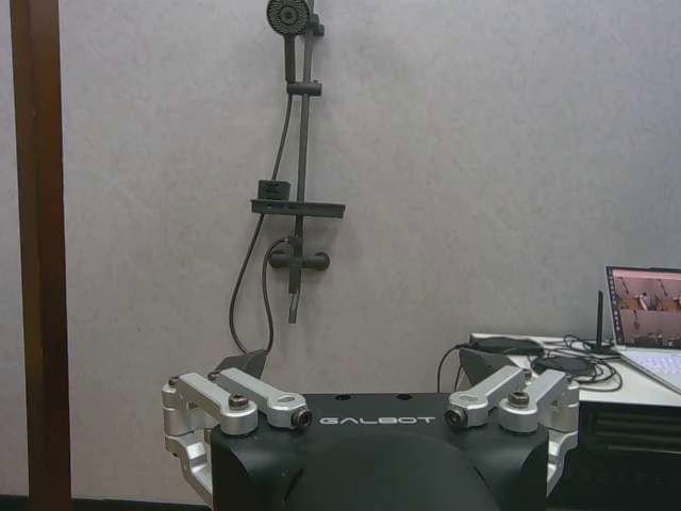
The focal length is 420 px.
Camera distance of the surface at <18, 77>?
The surface at <18, 77> sits about 51.0 centimetres away.
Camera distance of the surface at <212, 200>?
The surface at <212, 200> sits about 132.3 centimetres away.
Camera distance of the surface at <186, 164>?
The surface at <186, 164> sits about 131.3 centimetres away.
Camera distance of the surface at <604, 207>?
The surface at <604, 207> sits about 130.9 centimetres away.
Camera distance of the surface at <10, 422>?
The surface at <10, 422> sits about 140.5 centimetres away.
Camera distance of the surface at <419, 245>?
The surface at <419, 245> sits about 132.9 centimetres away.
